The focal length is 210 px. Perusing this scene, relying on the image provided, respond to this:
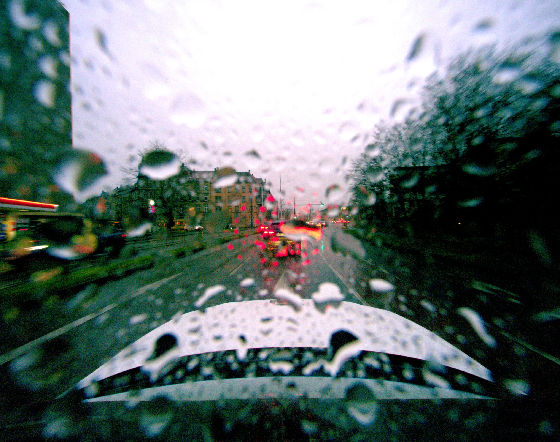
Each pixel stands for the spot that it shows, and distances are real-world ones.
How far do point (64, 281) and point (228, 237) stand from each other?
1314cm

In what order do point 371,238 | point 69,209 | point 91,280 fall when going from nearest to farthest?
point 91,280
point 371,238
point 69,209

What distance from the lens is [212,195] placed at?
7044 centimetres

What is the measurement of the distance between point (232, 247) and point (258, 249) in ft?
13.9

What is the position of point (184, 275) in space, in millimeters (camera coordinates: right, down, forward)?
(-3055, 1690, 6451)

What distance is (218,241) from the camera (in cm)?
1539

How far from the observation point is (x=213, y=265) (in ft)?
24.9

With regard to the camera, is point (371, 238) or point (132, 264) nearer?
point (132, 264)

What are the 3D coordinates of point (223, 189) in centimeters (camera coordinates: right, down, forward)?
(-2059, -1026, 7101)

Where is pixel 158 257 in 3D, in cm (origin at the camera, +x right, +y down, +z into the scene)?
(-510, 149, 849)

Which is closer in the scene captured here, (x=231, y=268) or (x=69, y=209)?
(x=231, y=268)

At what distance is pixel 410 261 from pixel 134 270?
9656 millimetres

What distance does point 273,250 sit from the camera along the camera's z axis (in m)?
9.42

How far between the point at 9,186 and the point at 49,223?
7399 millimetres

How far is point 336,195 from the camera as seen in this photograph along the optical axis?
30.6 metres

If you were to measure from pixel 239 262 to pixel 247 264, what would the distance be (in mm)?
365

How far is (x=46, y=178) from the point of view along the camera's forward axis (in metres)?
35.3

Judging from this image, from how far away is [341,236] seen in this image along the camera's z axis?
30611 millimetres

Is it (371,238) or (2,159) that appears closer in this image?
(371,238)

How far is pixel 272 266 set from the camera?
9.22 metres

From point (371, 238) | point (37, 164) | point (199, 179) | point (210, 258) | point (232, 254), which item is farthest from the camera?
point (199, 179)

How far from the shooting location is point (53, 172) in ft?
119

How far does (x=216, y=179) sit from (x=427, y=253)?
6979cm
